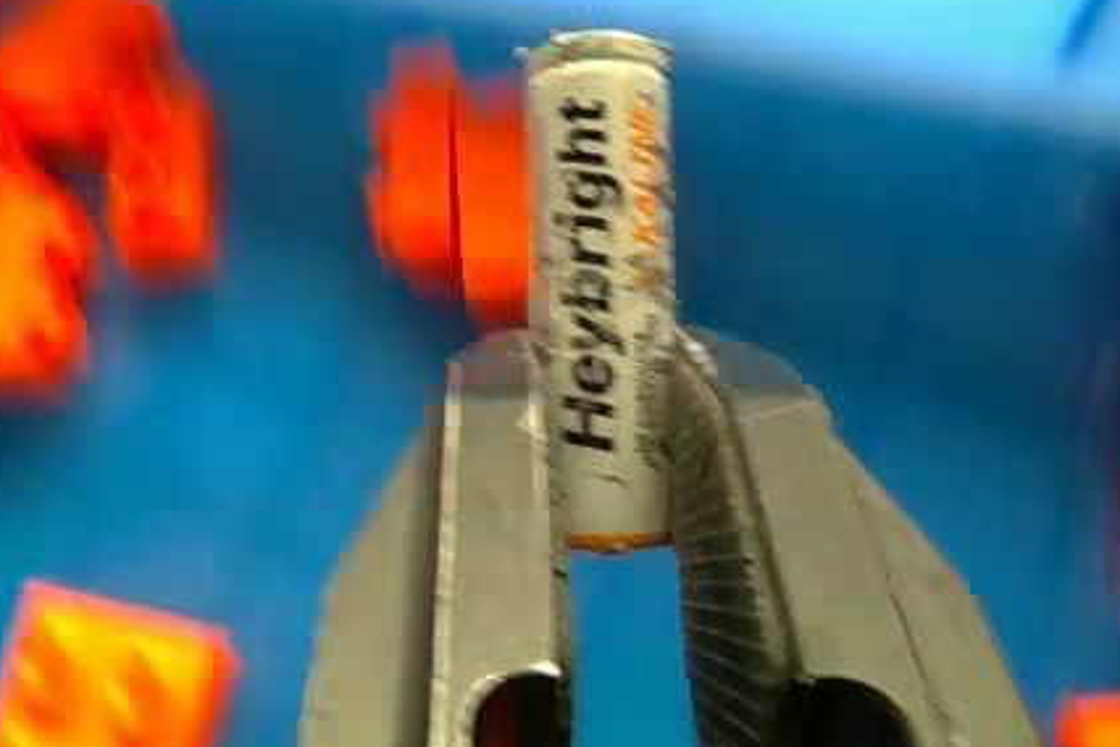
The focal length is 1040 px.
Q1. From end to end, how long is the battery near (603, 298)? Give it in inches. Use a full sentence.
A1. A ruler laid along the battery near (603, 298) would read about 2.1 in.

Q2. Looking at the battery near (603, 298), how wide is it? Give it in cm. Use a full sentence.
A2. The physical width of the battery near (603, 298) comes out to 1.3 cm.

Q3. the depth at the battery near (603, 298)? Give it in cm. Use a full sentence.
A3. From where the picture was taken, the battery near (603, 298) is about 9.7 cm away.

